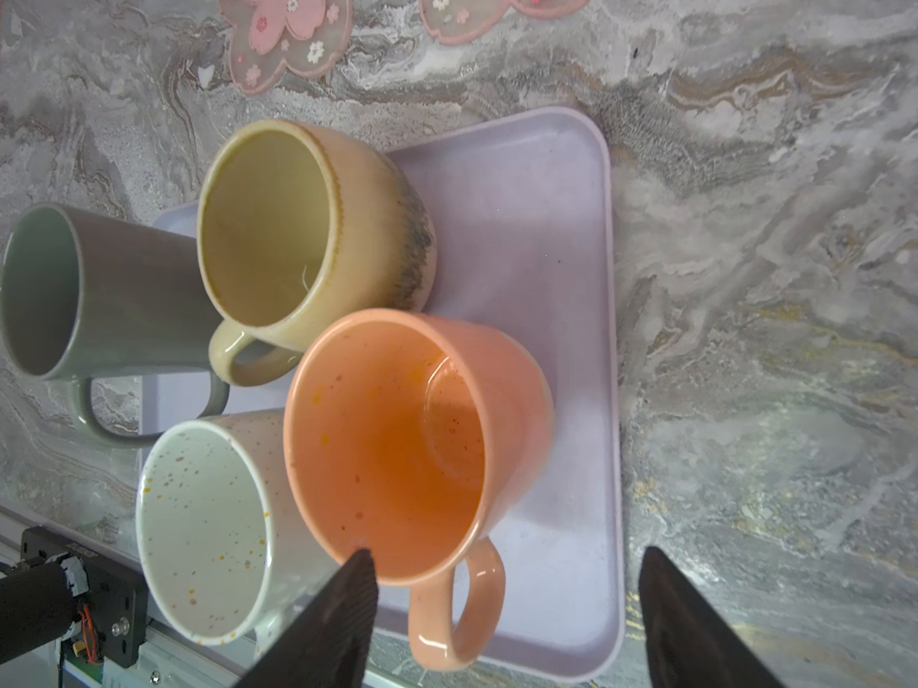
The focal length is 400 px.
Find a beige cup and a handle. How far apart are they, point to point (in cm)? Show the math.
Beige cup: at (314, 224), depth ≈ 22.3 cm
Handle: at (443, 646), depth ≈ 13.8 cm
Offset in the image plane ≈ 18.2 cm
Depth offset = 22.3 − 13.8 = 8.5 cm
Distance = √(offset in the image plane² + depth offset²) = √(18.2² + 8.5²) = 20.1 cm
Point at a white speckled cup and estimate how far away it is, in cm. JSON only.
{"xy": [231, 555], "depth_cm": 21.2}
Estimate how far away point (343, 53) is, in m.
0.274
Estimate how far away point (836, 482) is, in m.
0.169
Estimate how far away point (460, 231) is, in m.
0.234
